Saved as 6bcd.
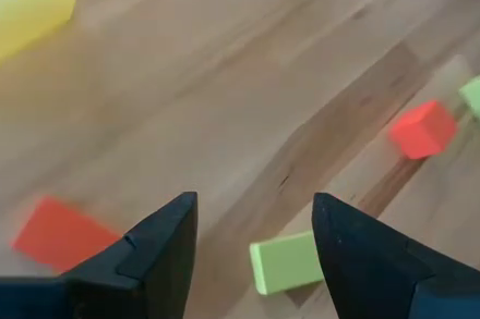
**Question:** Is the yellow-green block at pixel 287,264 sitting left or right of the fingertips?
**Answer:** right

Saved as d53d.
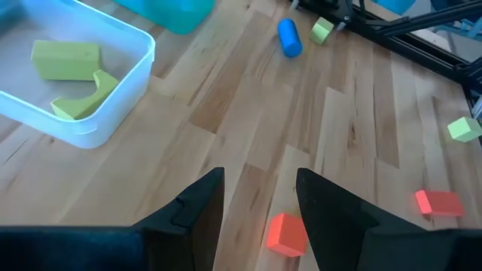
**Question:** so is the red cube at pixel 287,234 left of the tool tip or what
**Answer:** no

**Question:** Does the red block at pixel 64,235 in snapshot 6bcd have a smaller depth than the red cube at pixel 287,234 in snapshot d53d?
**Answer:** yes

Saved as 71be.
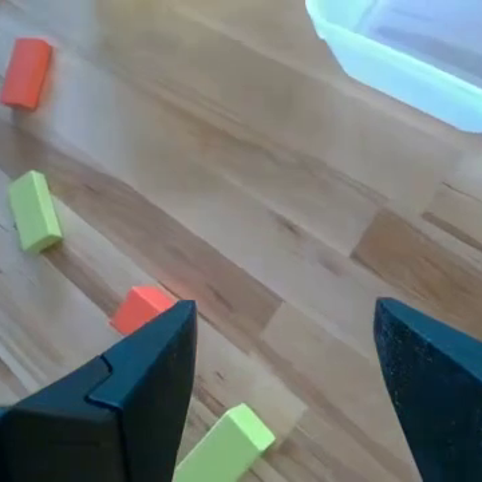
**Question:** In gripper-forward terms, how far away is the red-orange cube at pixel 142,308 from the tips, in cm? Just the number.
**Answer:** 15.2

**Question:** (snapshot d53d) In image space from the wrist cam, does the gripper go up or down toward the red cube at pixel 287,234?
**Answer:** down

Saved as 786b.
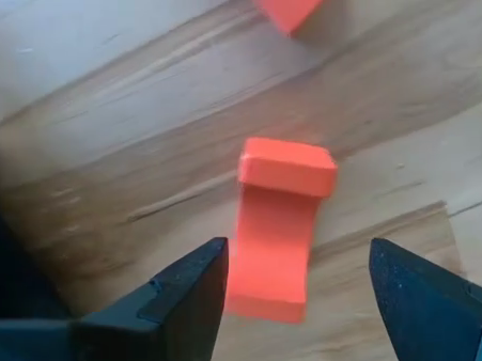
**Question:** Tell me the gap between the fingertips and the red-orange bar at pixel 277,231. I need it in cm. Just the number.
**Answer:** 2.2

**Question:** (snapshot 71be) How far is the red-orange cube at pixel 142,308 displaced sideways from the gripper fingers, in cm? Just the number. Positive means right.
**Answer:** -7.9

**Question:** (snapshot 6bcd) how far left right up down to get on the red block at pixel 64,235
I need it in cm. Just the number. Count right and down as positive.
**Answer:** -9.3, 4.6

